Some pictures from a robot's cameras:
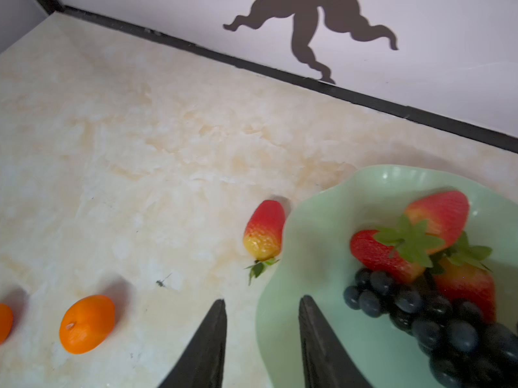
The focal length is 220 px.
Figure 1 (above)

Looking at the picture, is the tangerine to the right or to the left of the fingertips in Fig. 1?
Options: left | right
left
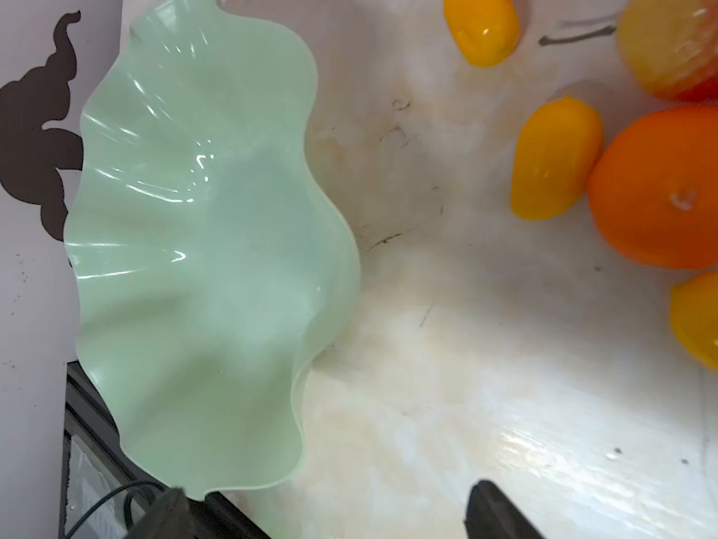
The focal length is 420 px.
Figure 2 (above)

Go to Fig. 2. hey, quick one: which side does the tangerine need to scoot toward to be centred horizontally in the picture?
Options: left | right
left
